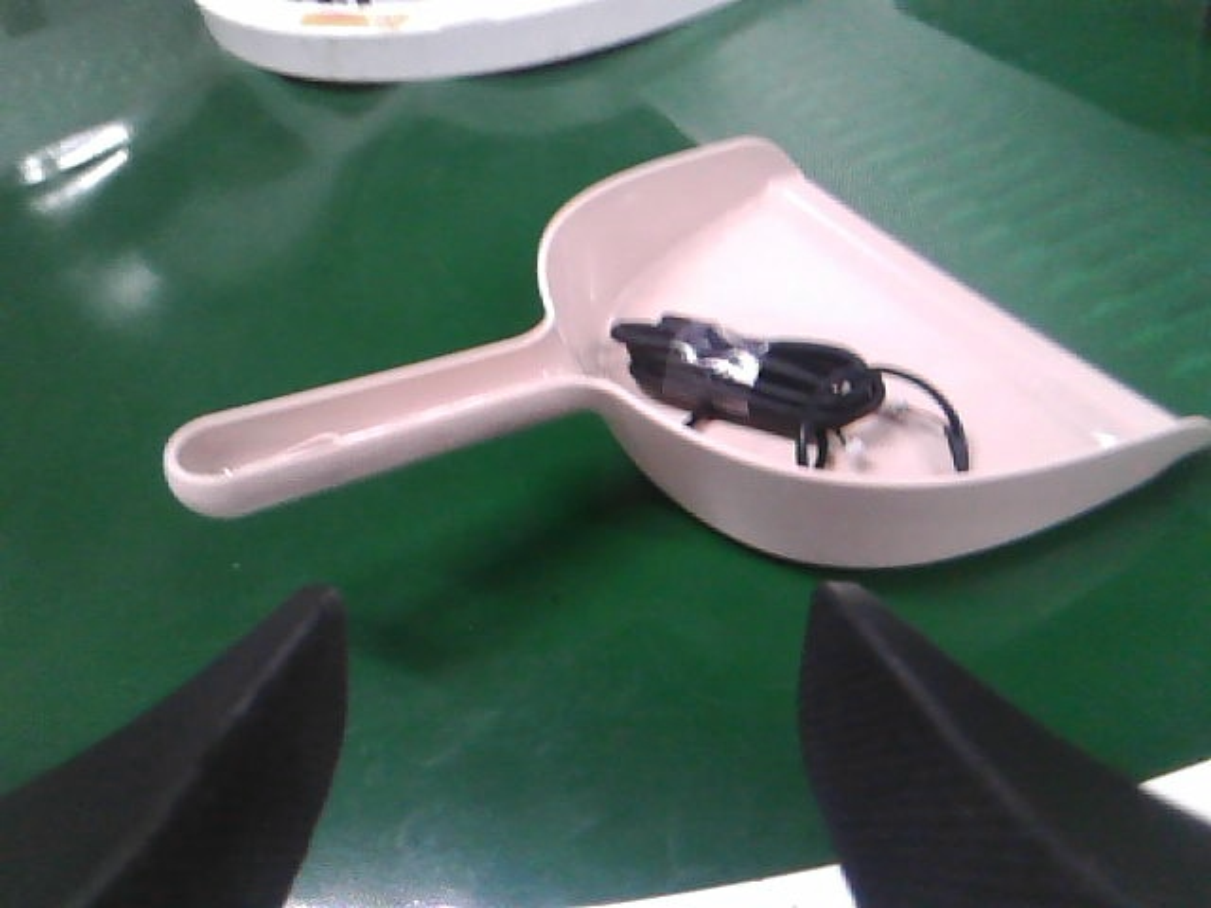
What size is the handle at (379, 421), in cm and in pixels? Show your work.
Actual span ≈ 12.5 cm
Edge pixels: (168, 480), (573, 368)
Span in pixels = √((573 − 168)² + (480 − 368)²) = 420 px
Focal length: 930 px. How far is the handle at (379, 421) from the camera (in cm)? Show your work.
Distance = focal length × actual span / span in pixels = 930 × 12.5 / 420 = 27.7 cm
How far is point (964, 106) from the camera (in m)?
0.460
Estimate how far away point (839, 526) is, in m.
0.269
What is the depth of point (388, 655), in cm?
31.2
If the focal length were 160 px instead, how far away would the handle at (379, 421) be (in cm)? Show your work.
Distance = focal length × actual span / span in pixels = 160 × 12.5 / 420 = 4.8 cm
